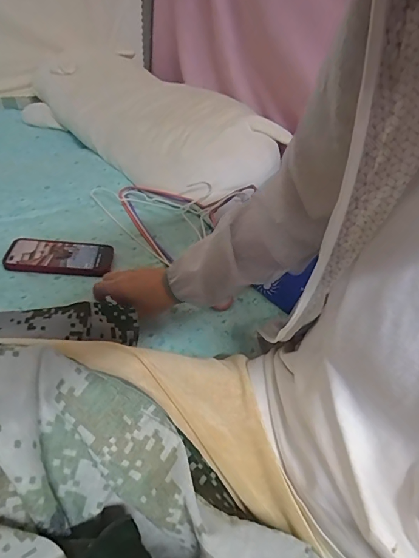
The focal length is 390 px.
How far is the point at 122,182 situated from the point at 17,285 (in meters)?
0.402

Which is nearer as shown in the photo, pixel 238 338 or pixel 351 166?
pixel 351 166

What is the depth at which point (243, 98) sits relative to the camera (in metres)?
0.989

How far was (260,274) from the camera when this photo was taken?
1.551ft

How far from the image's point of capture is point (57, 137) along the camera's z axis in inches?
42.30

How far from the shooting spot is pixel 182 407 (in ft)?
1.131

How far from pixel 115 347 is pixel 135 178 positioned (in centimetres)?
57.4

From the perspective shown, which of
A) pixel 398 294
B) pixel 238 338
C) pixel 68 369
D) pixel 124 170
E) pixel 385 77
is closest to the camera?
pixel 385 77

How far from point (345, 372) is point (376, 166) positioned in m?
0.138

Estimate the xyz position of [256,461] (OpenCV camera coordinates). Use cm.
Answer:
(3.9, 15.3, 32.8)

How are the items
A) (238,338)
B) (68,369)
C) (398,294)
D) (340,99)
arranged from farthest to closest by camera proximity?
(238,338) > (68,369) > (340,99) > (398,294)

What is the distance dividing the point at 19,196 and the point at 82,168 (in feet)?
0.573

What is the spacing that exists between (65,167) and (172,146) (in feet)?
0.892

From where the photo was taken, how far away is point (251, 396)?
14.76 inches

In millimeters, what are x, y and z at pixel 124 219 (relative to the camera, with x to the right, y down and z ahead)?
(-171, -121, 792)

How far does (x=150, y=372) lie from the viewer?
0.358 metres

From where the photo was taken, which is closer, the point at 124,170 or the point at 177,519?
the point at 177,519

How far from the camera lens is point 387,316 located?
0.218 m

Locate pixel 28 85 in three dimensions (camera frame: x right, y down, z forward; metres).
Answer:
(-0.554, -0.591, 1.197)

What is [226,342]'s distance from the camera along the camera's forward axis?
55.9cm

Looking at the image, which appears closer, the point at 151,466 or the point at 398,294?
the point at 398,294

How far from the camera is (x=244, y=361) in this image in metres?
0.444

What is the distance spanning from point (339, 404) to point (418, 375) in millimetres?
75
